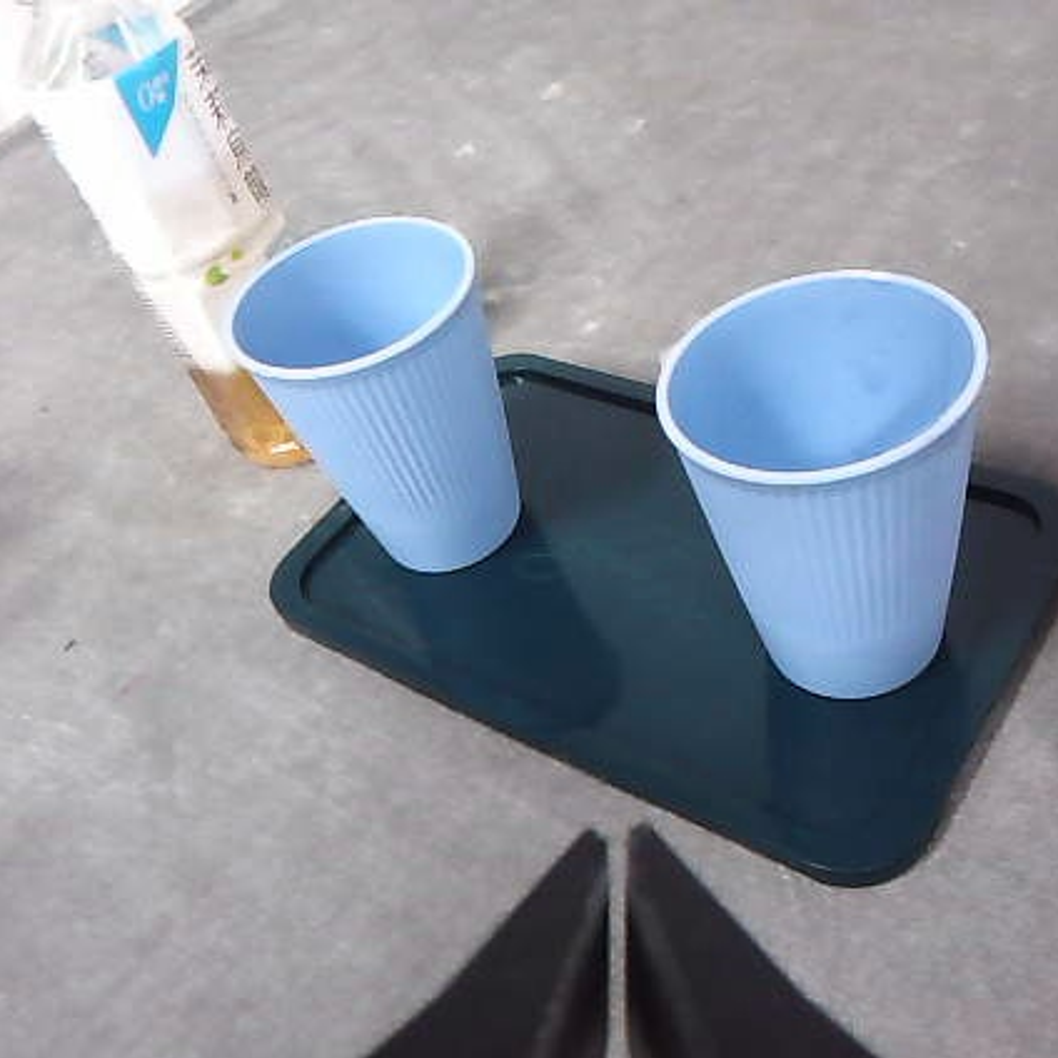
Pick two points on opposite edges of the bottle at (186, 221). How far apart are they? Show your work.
Real size ≈ 5.9 cm
Opposite edges: (123, 258), (262, 179)
Size in the image = sqrt((262 - 123)^2 + (258 - 179)^2) = 160 px
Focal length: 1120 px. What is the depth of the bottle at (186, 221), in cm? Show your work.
Depth = focal length * real size / size in the image = 1120 * 5.9 / 160 = 41.3 cm
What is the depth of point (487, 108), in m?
0.671
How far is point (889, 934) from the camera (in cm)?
30.5
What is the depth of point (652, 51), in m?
0.672
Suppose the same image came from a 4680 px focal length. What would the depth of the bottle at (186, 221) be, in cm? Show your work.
Depth = focal length * real size / size in the image = 4680 * 5.9 / 160 = 172.6 cm
